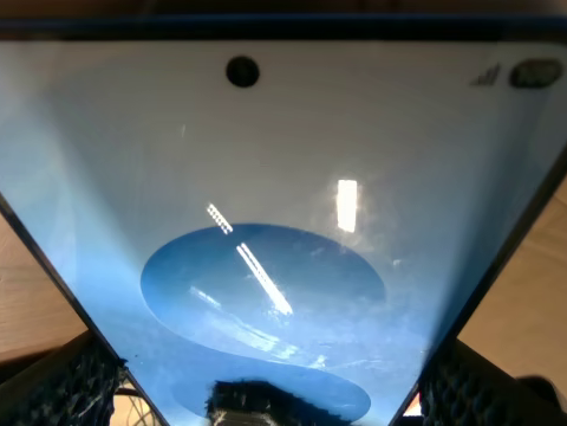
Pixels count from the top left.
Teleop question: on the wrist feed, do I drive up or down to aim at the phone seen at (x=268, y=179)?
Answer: up
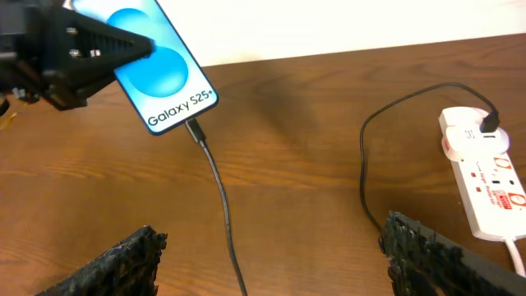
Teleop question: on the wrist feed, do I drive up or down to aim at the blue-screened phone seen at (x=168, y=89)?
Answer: up
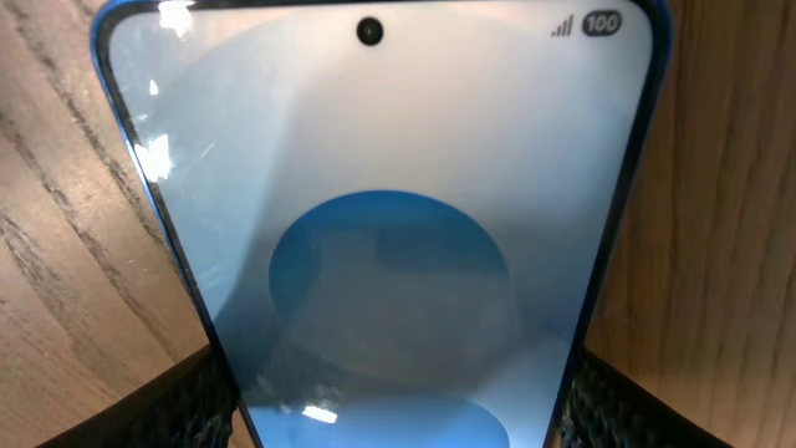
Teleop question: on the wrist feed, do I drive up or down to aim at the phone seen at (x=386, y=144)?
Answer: up
